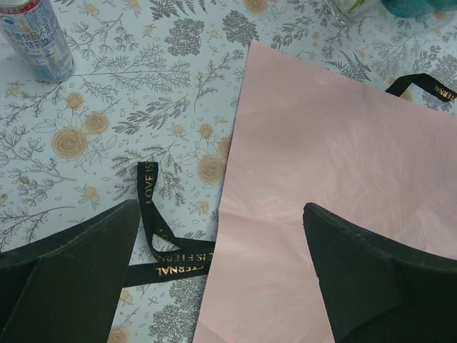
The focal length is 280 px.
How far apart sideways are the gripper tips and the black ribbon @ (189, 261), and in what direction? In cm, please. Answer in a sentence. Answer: To be in line with the black ribbon @ (189, 261), the fingertips should slide 3.9cm left.
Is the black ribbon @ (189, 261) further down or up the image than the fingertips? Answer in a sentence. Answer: In the image, the black ribbon @ (189, 261) appears further down.
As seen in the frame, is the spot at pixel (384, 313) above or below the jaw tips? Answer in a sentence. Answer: In the frame, the spot at pixel (384, 313) is below the jaw tips.
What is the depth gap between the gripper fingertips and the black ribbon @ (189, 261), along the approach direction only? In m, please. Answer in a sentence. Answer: For the fingertips to be even with the black ribbon @ (189, 261), the arm must advance 0.054m.
